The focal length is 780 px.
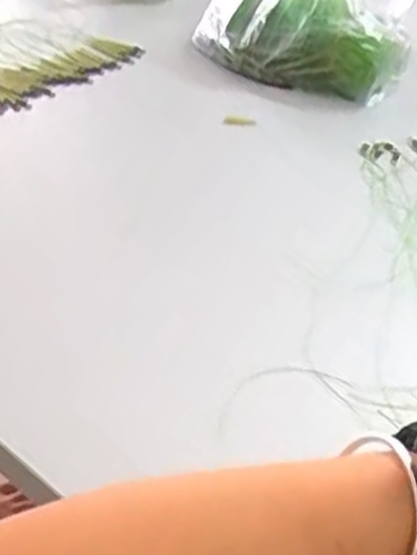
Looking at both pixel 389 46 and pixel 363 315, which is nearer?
pixel 363 315

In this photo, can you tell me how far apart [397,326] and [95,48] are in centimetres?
37.7

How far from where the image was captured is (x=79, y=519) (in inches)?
9.38

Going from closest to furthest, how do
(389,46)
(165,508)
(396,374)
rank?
(165,508) → (396,374) → (389,46)

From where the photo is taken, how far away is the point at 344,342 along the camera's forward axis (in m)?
0.387

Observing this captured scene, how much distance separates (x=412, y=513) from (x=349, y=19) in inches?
16.87

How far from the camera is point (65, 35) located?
0.667 meters

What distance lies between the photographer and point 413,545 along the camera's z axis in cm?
24.5

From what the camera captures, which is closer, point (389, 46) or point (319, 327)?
point (319, 327)

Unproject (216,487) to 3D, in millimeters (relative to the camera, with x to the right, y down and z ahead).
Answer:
(3, 67, 246)

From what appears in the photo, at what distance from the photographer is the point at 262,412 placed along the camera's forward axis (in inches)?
13.75

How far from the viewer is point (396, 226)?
46.9cm

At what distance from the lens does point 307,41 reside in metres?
0.598

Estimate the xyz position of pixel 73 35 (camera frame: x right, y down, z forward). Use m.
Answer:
(-0.112, -0.199, 0.665)

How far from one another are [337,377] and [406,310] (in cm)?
6.5

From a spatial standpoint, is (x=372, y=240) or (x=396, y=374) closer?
(x=396, y=374)

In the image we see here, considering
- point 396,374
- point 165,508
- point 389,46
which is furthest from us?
point 389,46

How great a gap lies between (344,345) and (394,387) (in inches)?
1.32

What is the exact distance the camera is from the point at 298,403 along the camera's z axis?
355 millimetres

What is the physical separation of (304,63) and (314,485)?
42.0 centimetres

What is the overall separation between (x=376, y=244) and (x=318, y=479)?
231 millimetres

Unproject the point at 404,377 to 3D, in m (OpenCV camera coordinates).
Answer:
(0.093, 0.048, 0.371)

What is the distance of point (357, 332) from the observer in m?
0.394
